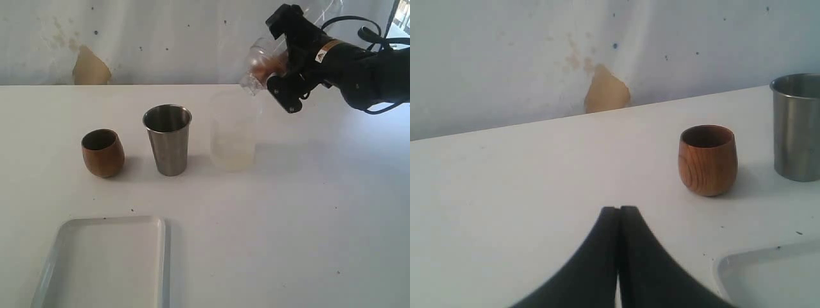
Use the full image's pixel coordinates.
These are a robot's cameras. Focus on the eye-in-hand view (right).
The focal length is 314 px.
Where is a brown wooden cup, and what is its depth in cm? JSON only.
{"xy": [707, 161], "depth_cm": 37.8}
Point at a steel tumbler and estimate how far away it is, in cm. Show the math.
Pixel: (797, 128)
Edges: (794, 74), (794, 180)
Span in the image = 180 - 74 = 106 px
True span ≈ 13.8 cm
Depth = focal length × true span / span in the image = 314 × 13.8 / 106 = 40.9 cm
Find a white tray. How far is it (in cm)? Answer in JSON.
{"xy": [730, 265], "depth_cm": 31.4}
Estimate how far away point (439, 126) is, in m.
0.763
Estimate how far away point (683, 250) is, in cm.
34.3
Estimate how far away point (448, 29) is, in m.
0.663
